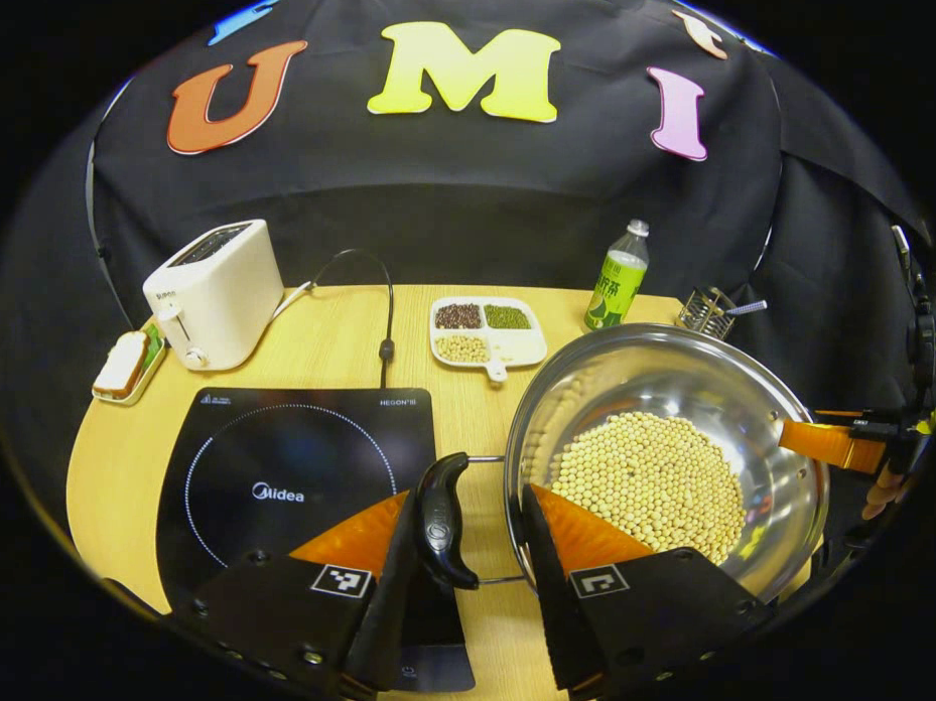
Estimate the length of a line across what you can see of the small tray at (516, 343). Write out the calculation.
Real span ~ 15.3 cm
Edge pixels: (429, 339), (544, 339)
Span in pixels = 544 - 429 = 115 px
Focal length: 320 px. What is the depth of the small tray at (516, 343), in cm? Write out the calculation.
Distance from the camera = focal length * real span / span in pixels = 320 * 15.3 / 115 = 42.6 cm
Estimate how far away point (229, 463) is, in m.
0.194
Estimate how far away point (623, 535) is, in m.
0.090
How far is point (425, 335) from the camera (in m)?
0.426
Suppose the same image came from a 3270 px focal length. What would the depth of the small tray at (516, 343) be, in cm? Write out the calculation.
Distance from the camera = focal length * real span / span in pixels = 3270 * 15.3 / 115 = 435.1 cm
